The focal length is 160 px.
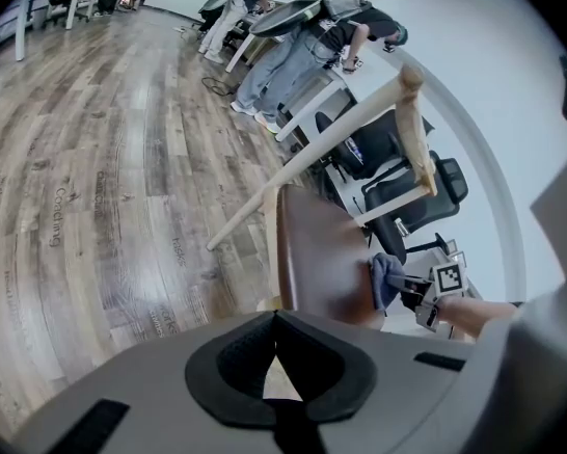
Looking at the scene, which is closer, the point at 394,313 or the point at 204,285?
the point at 204,285

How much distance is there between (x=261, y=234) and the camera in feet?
2.46

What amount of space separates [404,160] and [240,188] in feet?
3.24

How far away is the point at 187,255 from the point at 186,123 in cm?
74.5

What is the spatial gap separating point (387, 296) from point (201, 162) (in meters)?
0.89

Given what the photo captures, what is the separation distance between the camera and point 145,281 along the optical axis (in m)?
0.35

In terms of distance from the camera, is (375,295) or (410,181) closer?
(375,295)

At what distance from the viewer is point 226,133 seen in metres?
0.90

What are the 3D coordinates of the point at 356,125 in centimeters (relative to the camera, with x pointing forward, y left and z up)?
(18.8, -10.1, 14.1)

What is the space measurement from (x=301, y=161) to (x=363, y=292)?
31.5 cm

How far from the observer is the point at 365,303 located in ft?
1.04

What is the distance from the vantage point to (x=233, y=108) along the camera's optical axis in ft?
3.52

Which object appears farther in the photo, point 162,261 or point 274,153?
point 274,153

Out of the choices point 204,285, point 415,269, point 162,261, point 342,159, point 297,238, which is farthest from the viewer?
point 415,269

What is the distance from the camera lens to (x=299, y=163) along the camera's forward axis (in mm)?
252

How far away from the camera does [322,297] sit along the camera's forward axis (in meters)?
0.22

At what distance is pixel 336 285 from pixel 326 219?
0.14m

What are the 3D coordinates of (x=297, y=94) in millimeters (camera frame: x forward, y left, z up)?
(1613, -187, 1623)

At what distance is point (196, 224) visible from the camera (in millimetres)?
544

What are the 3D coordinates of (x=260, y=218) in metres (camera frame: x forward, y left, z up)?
(0.788, 0.118, 0.043)

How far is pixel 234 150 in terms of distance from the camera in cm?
87.9

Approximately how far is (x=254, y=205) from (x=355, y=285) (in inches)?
11.01

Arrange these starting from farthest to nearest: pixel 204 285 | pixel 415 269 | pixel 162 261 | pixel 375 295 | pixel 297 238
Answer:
pixel 415 269 > pixel 204 285 > pixel 162 261 > pixel 375 295 > pixel 297 238
